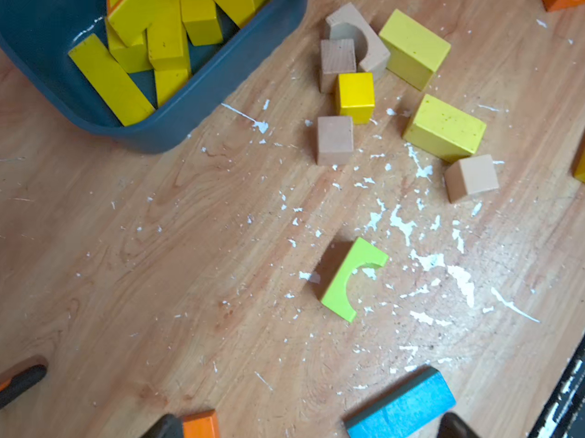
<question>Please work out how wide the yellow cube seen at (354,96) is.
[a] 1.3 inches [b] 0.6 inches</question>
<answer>a</answer>
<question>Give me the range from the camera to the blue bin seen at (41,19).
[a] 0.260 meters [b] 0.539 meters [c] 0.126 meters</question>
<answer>a</answer>
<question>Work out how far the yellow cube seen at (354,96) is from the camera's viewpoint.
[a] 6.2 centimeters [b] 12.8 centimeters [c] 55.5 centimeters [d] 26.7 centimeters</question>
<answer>d</answer>
